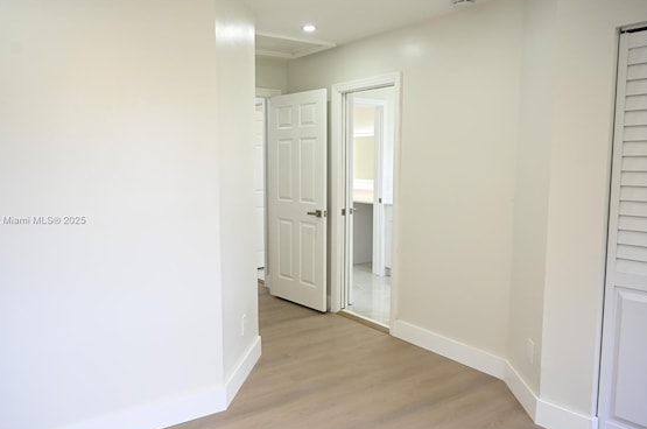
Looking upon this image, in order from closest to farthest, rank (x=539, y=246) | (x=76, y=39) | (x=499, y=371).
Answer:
(x=76, y=39) < (x=539, y=246) < (x=499, y=371)

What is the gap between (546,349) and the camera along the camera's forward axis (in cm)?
261

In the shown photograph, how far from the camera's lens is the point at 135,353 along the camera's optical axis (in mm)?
2454

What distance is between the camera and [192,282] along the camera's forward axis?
259cm

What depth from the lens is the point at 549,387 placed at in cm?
262

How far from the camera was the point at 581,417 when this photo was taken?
2503 mm

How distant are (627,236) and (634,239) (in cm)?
3

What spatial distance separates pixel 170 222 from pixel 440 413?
5.91 ft

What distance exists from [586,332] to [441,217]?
128cm

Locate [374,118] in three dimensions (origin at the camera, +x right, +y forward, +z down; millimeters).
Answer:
(588, 5730, -1107)

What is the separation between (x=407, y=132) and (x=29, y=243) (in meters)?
2.60

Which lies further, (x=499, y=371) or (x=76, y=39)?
(x=499, y=371)

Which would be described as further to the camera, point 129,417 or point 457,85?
point 457,85

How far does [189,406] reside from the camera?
8.57ft

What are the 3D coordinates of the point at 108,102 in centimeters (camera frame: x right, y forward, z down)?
(-101, 230, -53)

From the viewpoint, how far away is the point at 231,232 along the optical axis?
9.37ft

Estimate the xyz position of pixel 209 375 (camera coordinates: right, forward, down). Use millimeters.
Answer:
(-627, 2680, 885)

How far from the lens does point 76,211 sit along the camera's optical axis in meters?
2.25

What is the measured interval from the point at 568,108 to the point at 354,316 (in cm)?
261

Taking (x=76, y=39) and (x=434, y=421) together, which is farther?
(x=434, y=421)

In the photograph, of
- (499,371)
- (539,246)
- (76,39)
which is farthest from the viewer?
(499,371)

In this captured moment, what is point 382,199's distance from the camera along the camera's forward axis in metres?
5.83

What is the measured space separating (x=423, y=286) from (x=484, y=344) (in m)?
0.61
